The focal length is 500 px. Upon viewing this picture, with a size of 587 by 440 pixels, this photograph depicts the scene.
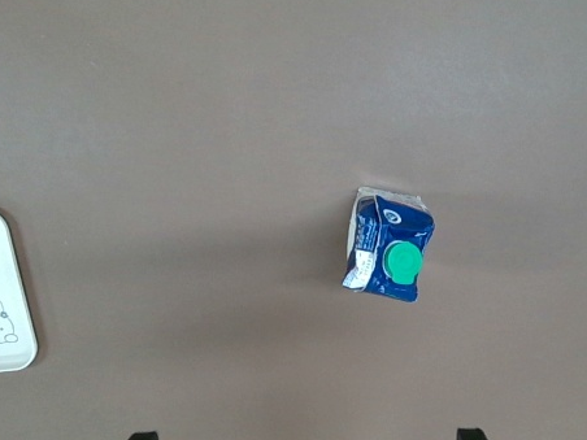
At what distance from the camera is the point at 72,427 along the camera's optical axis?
710mm

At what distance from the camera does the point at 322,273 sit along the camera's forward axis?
62.8 centimetres

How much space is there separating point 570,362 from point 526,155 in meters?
0.271

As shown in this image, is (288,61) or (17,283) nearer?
(288,61)

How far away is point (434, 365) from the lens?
0.624 meters

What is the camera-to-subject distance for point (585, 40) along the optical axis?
54.7cm

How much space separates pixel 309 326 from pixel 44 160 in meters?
0.390

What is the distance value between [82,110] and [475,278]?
52.3 centimetres

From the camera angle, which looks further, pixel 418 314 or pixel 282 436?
pixel 282 436

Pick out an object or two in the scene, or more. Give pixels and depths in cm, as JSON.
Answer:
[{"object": "milk", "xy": [387, 248], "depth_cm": 41.2}]

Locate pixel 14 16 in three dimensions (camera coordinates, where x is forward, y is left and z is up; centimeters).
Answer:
(63.9, 32.5, 23.8)

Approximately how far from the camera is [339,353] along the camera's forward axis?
640 mm

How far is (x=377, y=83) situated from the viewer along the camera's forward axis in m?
0.588

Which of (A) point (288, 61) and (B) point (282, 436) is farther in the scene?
(B) point (282, 436)

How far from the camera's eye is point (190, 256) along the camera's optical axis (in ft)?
2.131

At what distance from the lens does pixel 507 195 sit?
1.911 ft

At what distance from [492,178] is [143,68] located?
43.5 centimetres

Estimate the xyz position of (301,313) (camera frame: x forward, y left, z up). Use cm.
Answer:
(63.9, -1.2, -12.0)
